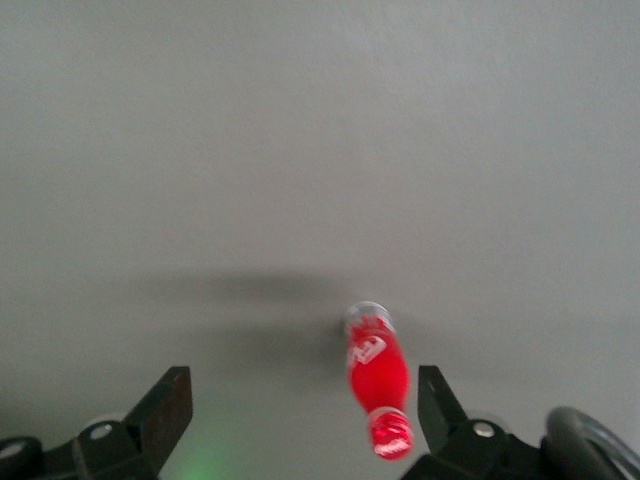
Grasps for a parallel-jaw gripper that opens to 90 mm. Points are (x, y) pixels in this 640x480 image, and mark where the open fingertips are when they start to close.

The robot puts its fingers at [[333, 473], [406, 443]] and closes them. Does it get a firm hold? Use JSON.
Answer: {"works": false, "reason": "slips"}

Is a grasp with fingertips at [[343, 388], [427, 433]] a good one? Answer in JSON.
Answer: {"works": true}

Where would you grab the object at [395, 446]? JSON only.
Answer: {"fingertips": [[355, 407], [414, 408]]}

